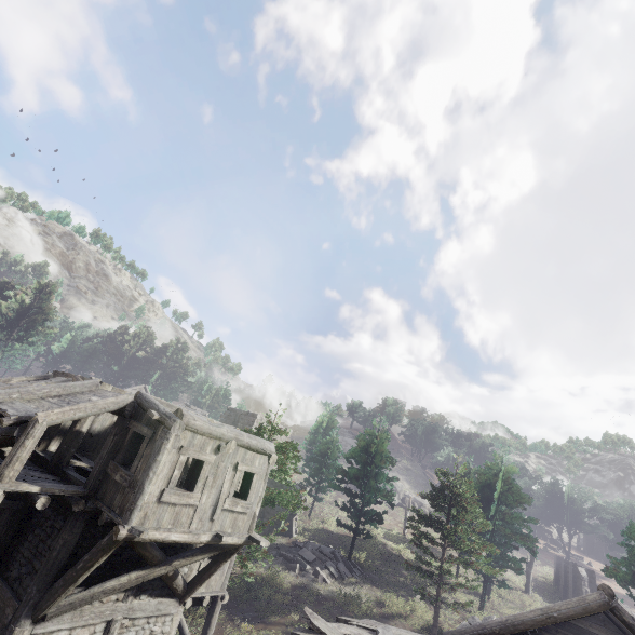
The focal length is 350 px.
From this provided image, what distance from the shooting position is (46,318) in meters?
41.3

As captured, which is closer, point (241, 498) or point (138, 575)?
point (138, 575)

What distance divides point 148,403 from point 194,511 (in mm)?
3517

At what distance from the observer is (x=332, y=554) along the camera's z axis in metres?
26.0

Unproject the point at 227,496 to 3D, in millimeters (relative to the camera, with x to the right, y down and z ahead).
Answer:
(-2924, 5890, 11227)

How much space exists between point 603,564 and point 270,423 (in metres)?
90.2

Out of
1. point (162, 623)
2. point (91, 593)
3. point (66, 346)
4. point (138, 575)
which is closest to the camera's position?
point (91, 593)

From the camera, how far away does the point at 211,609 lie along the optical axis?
44.6 ft

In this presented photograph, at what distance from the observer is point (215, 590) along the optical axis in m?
13.6

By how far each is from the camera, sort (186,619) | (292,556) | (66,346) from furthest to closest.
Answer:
(66,346) → (292,556) → (186,619)

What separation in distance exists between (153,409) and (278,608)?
617 inches

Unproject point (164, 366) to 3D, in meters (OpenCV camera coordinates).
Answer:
(-27.32, 9.16, 62.67)

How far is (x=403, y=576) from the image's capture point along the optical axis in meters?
27.5

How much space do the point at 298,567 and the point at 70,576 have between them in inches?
749

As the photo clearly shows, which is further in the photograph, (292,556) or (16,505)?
(292,556)

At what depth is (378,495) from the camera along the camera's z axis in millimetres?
25710

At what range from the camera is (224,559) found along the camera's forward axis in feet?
38.8

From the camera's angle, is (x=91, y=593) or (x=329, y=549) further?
(x=329, y=549)

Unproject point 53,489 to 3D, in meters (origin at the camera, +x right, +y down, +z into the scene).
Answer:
(-6.93, 4.58, 9.19)

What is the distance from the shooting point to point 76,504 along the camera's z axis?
951 cm

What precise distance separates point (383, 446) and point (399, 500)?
3712 cm

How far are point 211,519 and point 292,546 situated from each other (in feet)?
65.3

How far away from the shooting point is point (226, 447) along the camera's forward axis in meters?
11.1
